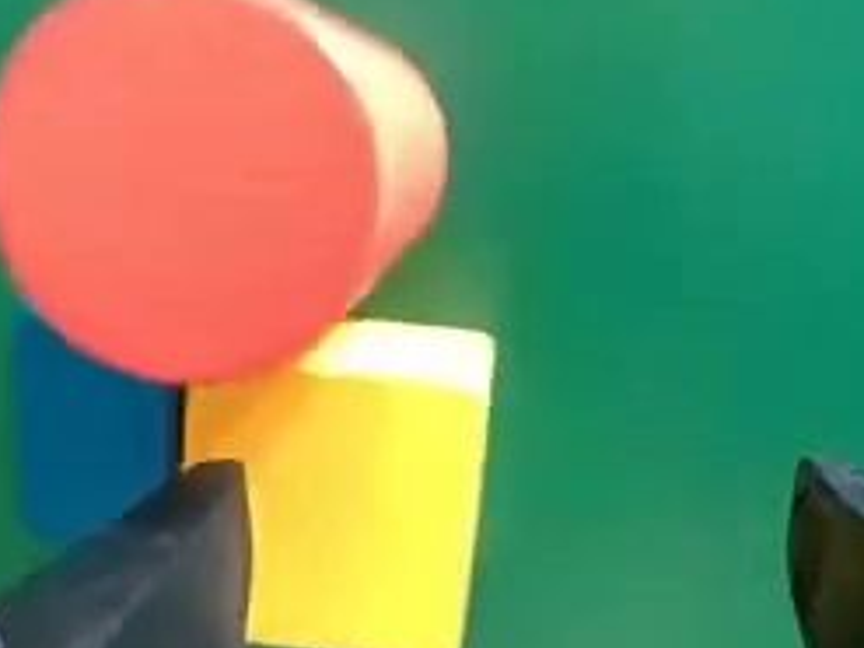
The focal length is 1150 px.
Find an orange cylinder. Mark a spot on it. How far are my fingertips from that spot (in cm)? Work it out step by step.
Where the fingertips would meet: pixel (538, 510), depth: about 10.9 cm
Orange cylinder: pixel (211, 134), depth: about 7.8 cm
Forward = object depth - fingertip depth = 7.8 - 10.9 = -3.1 cm
Right of the fingertips: about -2.5 cm
Down from the fingertips: about -3.1 cm
Total distance = sqrt(forward^2 + right^2 + down^2) = sqrt((-3.1)^2 + (-2.5)^2 + (-3.1)^2) = 5.0 cm
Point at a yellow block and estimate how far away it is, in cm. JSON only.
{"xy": [351, 429], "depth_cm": 11.1}
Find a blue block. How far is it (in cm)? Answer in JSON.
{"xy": [96, 415], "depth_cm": 14.0}
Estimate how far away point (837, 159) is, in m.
0.133
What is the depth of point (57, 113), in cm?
7.9
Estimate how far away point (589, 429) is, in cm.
14.1
